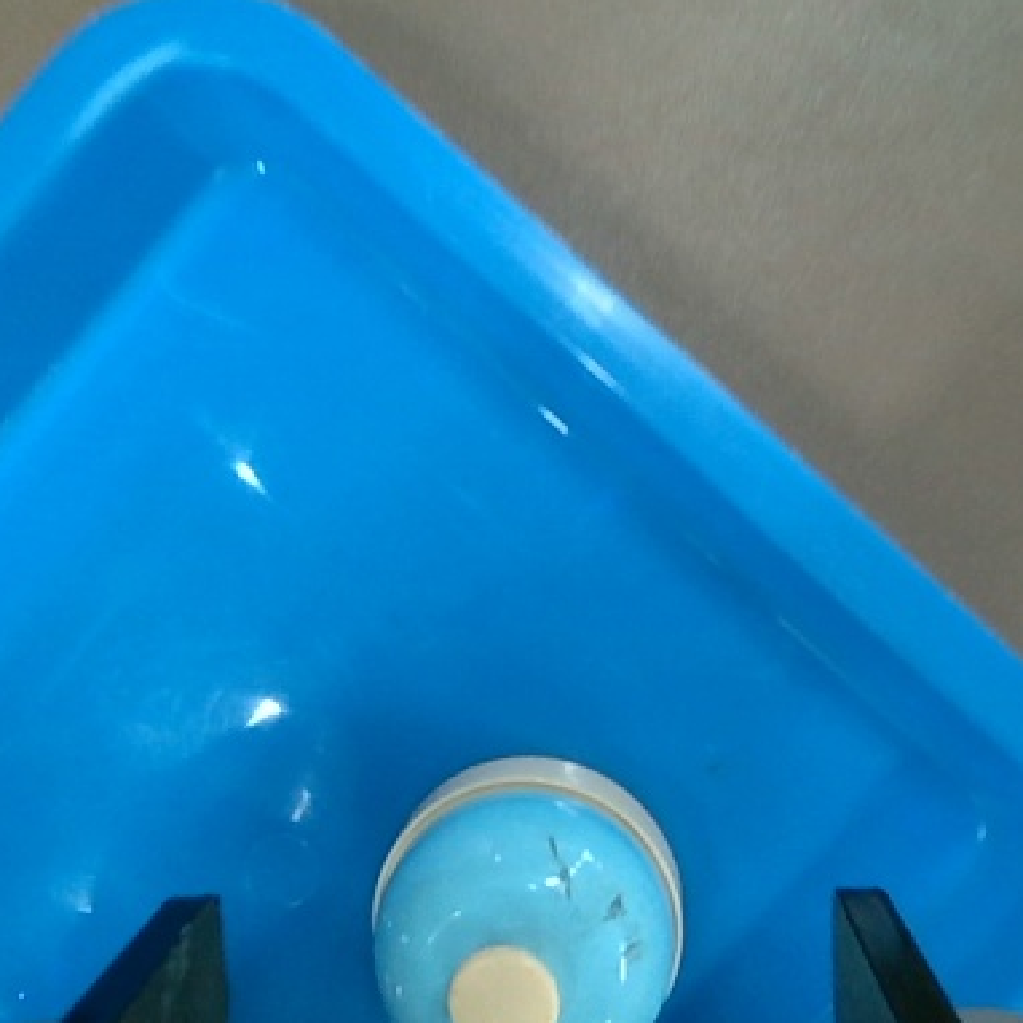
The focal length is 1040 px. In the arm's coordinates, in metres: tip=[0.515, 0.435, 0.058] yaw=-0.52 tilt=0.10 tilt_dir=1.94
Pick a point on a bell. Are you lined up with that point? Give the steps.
Bell: pixel (526, 933)
Going straight down, the gripper lands at: (550, 838)
Error right in the picture: about -0.003 m
Error up in the picture: about -0.015 m
Picture right, in the arm's axes = (cos(yaw), sin(yaw)) = (cos(-0.52), sin(-0.52)) = (0.868, -0.497)
Picture up, in the arm's axes = (-sin(yaw), cos(yaw)) = (0.497, 0.868)
Move = error right * picture right + error up * picture up = -0.003 * (0.868, -0.497) + (-0.015) * (0.497, 0.868) = (-0.010, -0.012) m
Goal = tip + move = (0.515, 0.435) + (-0.010, -0.012) = (0.505, 0.423) m
Distance to move = sqrt((-0.010)^2 + (-0.012)^2) = 0.016 m
Lined up (within 0.02 m)? 0.016 < 0.02, so yes
